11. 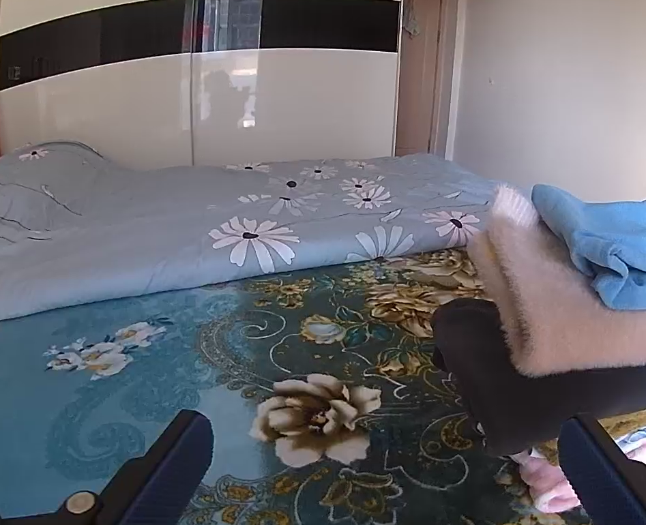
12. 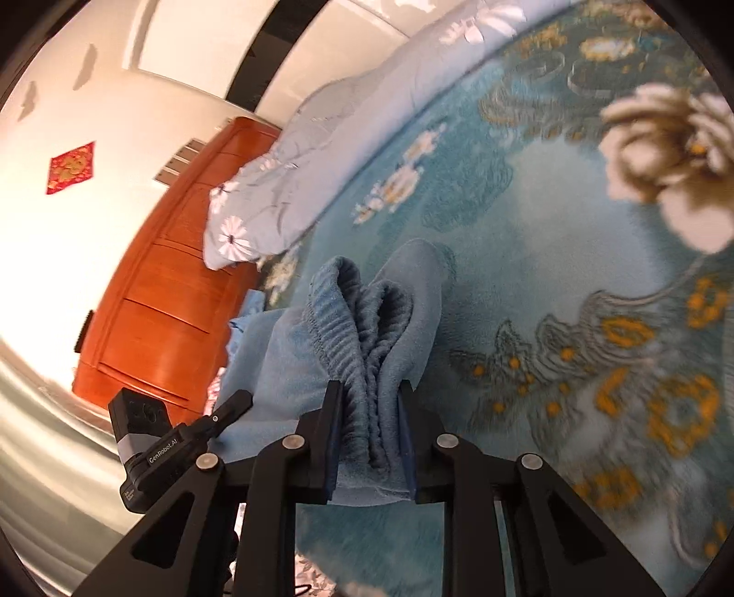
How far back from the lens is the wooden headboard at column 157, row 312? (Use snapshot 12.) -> Somewhere near 2.7 feet.
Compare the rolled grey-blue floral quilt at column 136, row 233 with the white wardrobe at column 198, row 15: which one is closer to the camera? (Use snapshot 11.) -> The rolled grey-blue floral quilt is the nearer one.
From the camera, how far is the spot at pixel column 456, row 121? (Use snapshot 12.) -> 1.0 feet from the camera.
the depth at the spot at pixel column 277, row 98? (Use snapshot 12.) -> Its depth is about 4.7 feet.
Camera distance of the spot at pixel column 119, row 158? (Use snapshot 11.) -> Roughly 6.0 feet.
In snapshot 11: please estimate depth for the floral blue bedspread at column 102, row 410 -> Somewhere near 1.6 feet.
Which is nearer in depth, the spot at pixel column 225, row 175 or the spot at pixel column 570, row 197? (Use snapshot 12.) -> The spot at pixel column 570, row 197 is closer.
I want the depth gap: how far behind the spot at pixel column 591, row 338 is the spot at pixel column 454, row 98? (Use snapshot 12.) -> 0.8 feet more distance.
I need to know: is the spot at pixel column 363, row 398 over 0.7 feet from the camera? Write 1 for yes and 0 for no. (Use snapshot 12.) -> 0
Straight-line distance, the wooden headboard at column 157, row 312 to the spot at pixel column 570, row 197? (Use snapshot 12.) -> Approximately 3.7 feet.
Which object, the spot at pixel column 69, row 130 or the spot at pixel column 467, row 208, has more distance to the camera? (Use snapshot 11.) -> The spot at pixel column 69, row 130 sits farther back.
